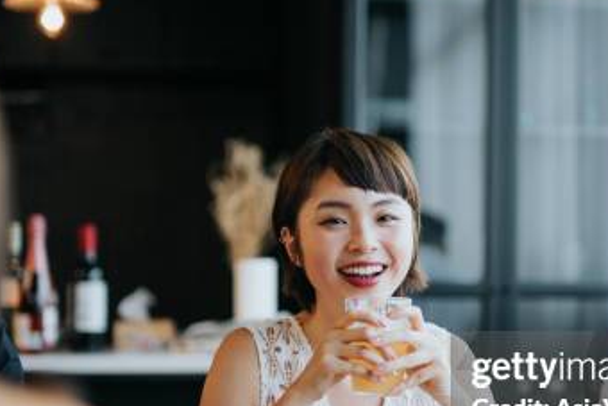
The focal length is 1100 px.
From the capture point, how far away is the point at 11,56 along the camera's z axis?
3507 millimetres

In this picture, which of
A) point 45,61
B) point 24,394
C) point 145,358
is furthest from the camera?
point 45,61

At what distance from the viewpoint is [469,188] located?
10.4 feet

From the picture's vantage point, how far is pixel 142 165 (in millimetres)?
3666

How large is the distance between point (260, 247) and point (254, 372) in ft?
5.39

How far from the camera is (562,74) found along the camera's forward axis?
3.20 metres

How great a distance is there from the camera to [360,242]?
1546 mm

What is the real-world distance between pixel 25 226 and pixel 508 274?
1.54m

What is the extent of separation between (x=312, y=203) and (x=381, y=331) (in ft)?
0.96

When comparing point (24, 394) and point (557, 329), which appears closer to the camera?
point (24, 394)

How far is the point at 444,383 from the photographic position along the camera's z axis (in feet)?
4.88

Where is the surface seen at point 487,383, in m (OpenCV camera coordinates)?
(0.29, 0.29, 1.72)

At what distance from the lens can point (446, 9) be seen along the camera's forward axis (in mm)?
3219

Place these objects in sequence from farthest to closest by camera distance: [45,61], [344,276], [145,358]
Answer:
[45,61] → [145,358] → [344,276]

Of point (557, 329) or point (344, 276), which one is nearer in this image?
point (344, 276)

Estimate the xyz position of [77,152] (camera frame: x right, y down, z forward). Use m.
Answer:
(-0.74, -0.16, 3.65)

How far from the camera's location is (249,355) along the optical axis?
5.22 feet

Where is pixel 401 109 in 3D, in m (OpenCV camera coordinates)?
(0.28, -0.27, 3.20)

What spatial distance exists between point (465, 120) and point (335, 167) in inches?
65.3

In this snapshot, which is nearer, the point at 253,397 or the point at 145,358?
the point at 253,397

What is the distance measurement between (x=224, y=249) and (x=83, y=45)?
2.58ft

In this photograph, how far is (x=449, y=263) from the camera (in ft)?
10.3

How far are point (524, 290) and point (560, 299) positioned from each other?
0.11 meters
